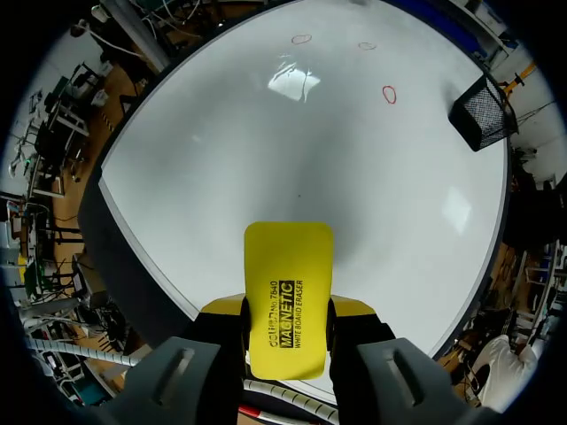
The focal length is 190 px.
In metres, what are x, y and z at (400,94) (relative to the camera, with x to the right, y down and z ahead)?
(0.148, -0.162, 0.174)

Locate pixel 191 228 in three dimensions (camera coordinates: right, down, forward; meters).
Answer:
(-0.099, 0.013, 0.174)

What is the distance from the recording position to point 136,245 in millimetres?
177

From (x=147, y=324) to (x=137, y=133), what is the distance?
277mm

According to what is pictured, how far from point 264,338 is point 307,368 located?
0.034 meters

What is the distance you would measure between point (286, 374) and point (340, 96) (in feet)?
0.849

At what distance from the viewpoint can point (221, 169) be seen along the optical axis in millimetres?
177

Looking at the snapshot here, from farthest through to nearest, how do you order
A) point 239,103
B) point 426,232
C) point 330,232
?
1. point 239,103
2. point 426,232
3. point 330,232

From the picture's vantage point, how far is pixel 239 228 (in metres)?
0.172

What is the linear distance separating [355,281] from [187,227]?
176 millimetres

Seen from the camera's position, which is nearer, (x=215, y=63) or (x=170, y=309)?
(x=170, y=309)

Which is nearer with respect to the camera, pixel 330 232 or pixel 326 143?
pixel 330 232

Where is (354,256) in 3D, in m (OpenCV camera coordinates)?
(0.062, 0.037, 0.163)

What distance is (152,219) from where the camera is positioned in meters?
0.178

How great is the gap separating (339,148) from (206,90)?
18.7 centimetres

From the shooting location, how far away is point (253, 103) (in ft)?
0.597

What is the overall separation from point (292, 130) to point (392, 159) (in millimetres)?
109

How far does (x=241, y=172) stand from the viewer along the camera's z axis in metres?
0.176

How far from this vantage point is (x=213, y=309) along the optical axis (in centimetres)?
7.8

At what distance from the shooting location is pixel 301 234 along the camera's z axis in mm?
95

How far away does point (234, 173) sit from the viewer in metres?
0.176

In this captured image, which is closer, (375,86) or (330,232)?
(330,232)

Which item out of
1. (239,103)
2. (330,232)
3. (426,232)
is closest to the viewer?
(330,232)
